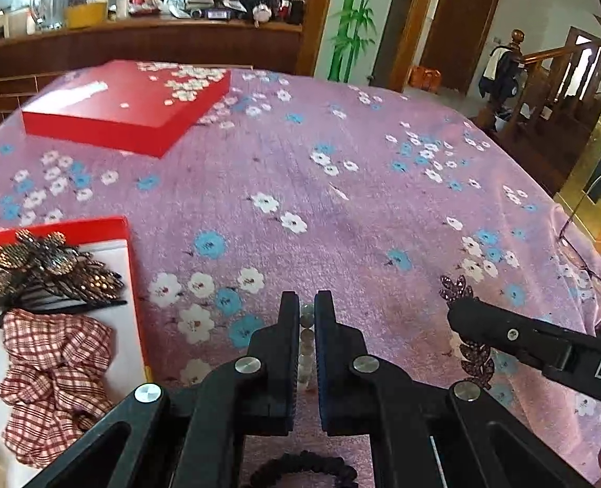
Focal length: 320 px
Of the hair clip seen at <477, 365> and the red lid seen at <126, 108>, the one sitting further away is the red lid.
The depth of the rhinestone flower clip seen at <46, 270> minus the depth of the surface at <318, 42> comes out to -0.54 m.
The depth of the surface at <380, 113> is 0.52 m.
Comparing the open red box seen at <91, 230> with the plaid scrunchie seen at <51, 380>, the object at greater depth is the open red box.
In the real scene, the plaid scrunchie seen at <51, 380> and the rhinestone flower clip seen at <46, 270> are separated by 0.06 m, point to point.
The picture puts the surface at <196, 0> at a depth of 0.57 m.
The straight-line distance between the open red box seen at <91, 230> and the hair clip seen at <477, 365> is 0.29 m.
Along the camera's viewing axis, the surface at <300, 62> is 0.70 m out.
